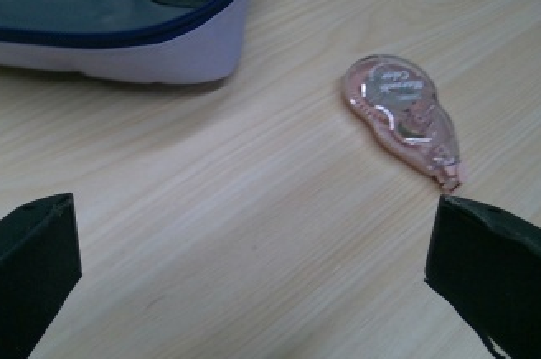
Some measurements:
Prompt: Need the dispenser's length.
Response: about 8.6 cm

